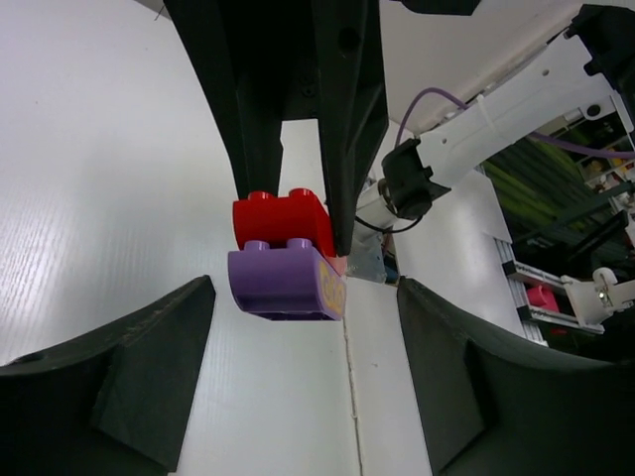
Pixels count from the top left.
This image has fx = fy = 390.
If I'm looking through this camera, how far away is the surface at (560, 190)?
=> 4.555 meters
Which one is less deep in the scene, the surface at (425, 66) or the surface at (585, 213)?
=> the surface at (425, 66)
Taking 0.3 meters as the threshold, is the surface at (343, 156) beyond it from the camera? True or false?
=> false
I want to know how far the surface at (179, 321) is from the camera.
=> 0.116 meters
At what distance from the camera does the surface at (13, 188) appear?
=> 0.333 meters
Find the depth of the surface at (329, 76).
=> 0.140 meters
How far apart are the surface at (560, 190) and the surface at (585, 213) in real space, point to point?
=> 1.921 meters
